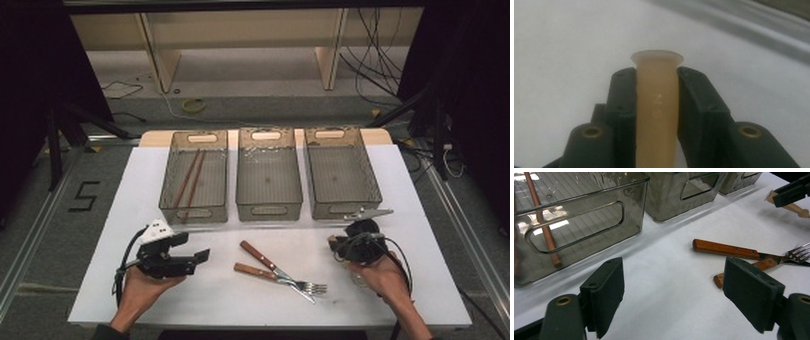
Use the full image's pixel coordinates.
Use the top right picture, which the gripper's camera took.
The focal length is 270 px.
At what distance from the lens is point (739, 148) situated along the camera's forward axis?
0.064 metres

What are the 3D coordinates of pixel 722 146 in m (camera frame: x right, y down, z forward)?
(0.016, 0.016, 0.072)

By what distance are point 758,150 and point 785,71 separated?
8.9 centimetres

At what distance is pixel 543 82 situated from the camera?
0.465ft

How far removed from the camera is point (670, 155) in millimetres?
85

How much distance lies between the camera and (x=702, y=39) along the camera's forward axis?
0.147 metres

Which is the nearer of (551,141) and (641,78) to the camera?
(641,78)

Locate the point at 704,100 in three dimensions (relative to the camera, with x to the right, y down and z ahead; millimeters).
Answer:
(12, 5, 77)

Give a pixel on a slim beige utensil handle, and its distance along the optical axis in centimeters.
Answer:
(655, 126), 8.5 centimeters

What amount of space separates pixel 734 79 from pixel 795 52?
0.035m

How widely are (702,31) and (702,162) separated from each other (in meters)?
0.089

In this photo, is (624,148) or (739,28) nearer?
(624,148)

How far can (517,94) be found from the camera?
0.140 meters

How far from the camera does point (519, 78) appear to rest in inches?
5.62

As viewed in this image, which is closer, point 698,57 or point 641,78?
point 641,78

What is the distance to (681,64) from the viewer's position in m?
0.143

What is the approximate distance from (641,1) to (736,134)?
111 mm

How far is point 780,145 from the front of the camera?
66 mm
